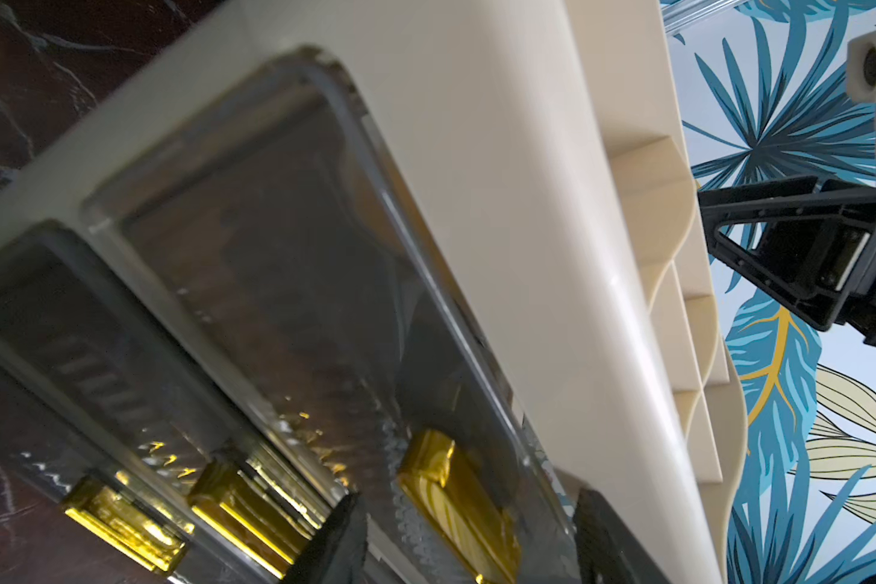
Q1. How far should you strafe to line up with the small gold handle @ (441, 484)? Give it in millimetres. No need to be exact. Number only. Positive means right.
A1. -7

